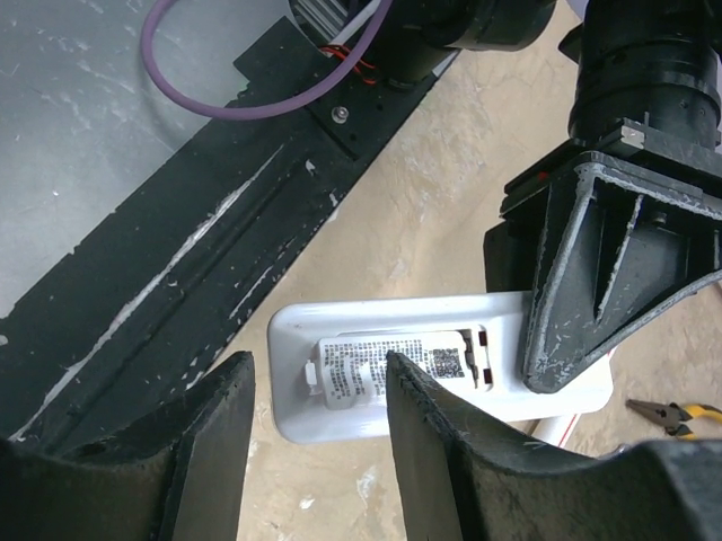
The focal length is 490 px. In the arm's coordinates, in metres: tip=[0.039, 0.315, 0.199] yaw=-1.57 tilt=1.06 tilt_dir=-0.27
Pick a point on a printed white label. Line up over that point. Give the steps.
Printed white label: at (370, 370)
Going straight down, the gripper lands at: (286, 364)
Offset right in the picture ~ 0.024 m
Offset up in the picture ~ -0.002 m
Picture right, in the arm's axes = (cos(yaw), sin(yaw)) = (cos(-1.57), sin(-1.57)) = (0.001, -1.000)
Picture up, in the arm's axes = (-sin(yaw), cos(yaw)) = (1.000, 0.001)
Move = offset right * picture right + offset up * picture up = 0.024 * (0.001, -1.000) + (-0.002) * (1.000, 0.001) = (-0.002, -0.024) m
Goal = tip + move = (0.039, 0.315) + (-0.002, -0.024) = (0.037, 0.291) m
Length of the move = sqrt((-0.002)**2 + (-0.024)**2) = 0.024 m
Already lined up (within 0.02 m)? 0.024 >= 0.02, so no
